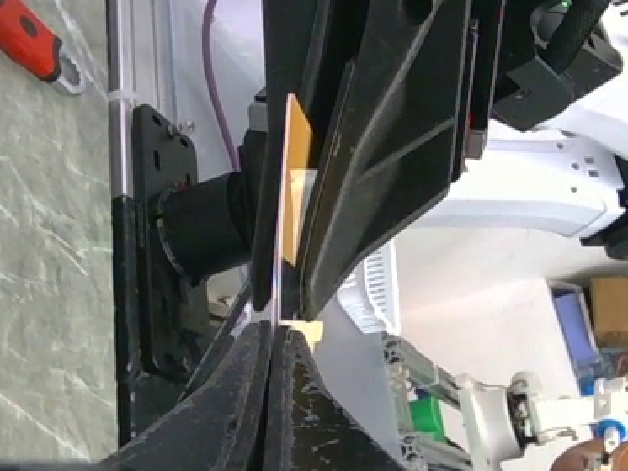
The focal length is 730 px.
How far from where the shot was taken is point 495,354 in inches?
96.90

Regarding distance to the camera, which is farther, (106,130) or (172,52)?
(172,52)

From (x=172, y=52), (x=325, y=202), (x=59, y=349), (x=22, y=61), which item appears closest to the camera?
(x=325, y=202)

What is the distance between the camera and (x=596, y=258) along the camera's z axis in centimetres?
235.3

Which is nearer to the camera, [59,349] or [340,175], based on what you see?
[340,175]

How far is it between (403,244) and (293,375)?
1951mm

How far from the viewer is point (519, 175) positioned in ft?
1.533

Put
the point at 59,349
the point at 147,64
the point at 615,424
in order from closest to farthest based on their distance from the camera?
the point at 59,349 → the point at 147,64 → the point at 615,424

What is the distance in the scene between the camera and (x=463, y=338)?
2.513 meters

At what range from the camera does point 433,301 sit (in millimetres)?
2554

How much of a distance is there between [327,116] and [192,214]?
0.991 feet

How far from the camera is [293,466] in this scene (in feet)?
0.251

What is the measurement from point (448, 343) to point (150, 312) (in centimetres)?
217.5

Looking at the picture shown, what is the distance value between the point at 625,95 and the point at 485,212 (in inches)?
4.80

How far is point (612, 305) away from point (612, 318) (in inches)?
1.97

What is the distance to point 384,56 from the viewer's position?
18.3 cm

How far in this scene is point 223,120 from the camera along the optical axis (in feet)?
2.115

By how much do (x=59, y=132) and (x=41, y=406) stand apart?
170 mm

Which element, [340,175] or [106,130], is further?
[106,130]

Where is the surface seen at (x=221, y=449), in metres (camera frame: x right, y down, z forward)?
(-0.011, 0.025, 0.083)

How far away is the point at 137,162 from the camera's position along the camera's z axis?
0.499 metres

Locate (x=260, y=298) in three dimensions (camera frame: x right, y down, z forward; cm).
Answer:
(-1.3, 1.5, 17.5)

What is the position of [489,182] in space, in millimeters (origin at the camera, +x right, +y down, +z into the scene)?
(111, -33, 465)
